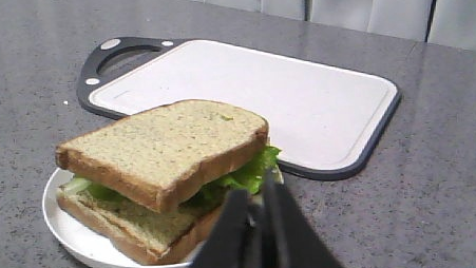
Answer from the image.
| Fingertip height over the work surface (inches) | 7 |
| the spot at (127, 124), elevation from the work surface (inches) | 2 |
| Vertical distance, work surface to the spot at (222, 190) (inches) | 1 |
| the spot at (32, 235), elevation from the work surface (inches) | 0 |
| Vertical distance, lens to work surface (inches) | 10 |
